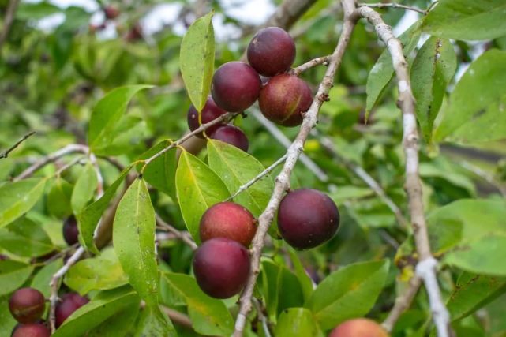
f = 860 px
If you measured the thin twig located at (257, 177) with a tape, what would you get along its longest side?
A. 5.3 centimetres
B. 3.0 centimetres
B. 3.0 centimetres
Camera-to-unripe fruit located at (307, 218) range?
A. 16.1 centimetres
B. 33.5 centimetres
B. 33.5 centimetres
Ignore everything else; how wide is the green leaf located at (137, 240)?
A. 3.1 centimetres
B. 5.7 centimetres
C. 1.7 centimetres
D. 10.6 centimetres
C. 1.7 centimetres
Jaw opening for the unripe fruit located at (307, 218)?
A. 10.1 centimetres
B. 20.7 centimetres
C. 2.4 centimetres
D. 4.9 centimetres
C. 2.4 centimetres
